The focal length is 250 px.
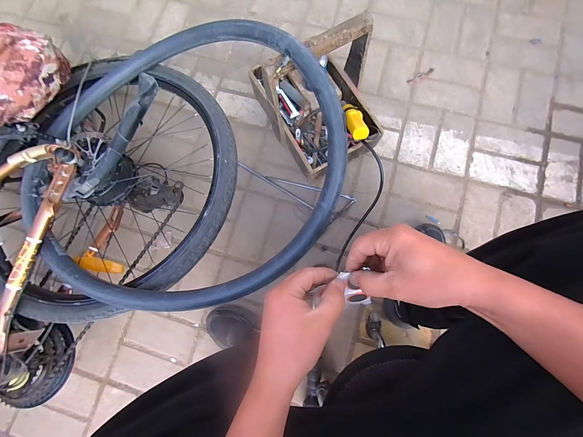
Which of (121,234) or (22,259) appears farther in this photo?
(121,234)

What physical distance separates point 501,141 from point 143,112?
929 millimetres

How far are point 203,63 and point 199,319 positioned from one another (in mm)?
797

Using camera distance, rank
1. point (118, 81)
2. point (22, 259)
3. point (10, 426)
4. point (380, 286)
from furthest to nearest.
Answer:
1. point (10, 426)
2. point (118, 81)
3. point (22, 259)
4. point (380, 286)

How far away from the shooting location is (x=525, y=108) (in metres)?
0.71

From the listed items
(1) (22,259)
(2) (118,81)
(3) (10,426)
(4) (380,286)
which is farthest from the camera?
(3) (10,426)

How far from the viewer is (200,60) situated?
80.4cm

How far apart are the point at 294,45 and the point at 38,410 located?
3.634 feet

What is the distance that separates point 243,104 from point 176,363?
77.2 cm

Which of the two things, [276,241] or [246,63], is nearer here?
[276,241]

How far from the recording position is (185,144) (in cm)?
76.8

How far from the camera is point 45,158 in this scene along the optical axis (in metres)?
0.52

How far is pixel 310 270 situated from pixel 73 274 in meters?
0.48

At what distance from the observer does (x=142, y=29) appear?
0.84 meters

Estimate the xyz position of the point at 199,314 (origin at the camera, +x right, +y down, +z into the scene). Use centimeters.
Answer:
(-25.2, 26.4, 67.0)

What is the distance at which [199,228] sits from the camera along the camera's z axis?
0.50m

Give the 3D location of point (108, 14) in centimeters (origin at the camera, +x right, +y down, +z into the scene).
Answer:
(-64.1, -71.8, 86.1)

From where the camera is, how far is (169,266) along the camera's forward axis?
1.589 ft

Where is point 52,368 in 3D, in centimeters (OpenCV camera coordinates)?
(-50.6, 31.8, 51.8)

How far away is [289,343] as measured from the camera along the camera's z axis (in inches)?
8.64

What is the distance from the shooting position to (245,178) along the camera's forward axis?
2.375ft

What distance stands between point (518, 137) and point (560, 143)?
10.8 centimetres

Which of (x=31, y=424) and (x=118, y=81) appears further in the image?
(x=31, y=424)
